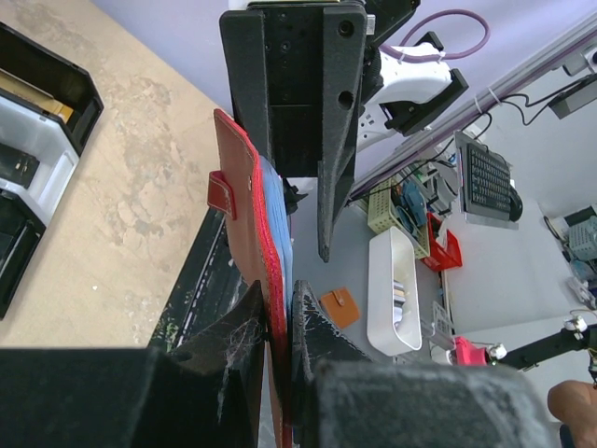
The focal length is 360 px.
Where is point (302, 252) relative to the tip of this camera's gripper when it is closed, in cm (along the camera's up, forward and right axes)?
(-3.1, 66.1, 0.7)

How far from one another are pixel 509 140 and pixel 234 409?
2.792m

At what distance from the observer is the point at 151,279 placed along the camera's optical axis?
543 mm

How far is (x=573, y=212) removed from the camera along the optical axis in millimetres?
2766

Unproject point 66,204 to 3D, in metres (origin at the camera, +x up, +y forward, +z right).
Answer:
(0.031, 0.505, -0.332)

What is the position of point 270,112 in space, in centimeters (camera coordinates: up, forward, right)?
(6.0, 18.9, -1.7)

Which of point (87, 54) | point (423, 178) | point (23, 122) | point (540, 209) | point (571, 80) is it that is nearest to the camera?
point (23, 122)

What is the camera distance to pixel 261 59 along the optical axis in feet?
0.577

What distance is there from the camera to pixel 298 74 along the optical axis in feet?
0.611

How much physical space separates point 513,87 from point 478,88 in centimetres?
6.9

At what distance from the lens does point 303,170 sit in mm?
212

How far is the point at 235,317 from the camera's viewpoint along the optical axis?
10.1 cm

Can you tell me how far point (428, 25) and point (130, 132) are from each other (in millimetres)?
602

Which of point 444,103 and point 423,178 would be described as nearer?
point 444,103

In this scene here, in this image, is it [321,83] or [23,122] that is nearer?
[321,83]

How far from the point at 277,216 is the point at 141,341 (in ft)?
1.512

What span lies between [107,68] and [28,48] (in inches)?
7.09

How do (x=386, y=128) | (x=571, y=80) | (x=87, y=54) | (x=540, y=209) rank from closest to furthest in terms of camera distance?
1. (x=386, y=128)
2. (x=87, y=54)
3. (x=571, y=80)
4. (x=540, y=209)

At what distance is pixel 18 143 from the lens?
1.559 ft

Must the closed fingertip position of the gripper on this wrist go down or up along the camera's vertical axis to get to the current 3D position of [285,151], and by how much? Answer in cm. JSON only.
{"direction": "up", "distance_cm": 6.8}

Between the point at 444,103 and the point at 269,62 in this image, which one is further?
the point at 444,103

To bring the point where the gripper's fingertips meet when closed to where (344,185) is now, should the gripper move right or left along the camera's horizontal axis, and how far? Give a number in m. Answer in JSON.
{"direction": "right", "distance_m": 0.033}

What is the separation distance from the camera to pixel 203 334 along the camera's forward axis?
0.291 ft

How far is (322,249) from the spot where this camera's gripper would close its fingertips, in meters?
0.040

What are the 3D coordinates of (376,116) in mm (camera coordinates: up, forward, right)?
(168, 548, 111)

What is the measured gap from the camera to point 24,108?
0.444 m

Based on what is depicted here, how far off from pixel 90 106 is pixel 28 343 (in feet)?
1.158
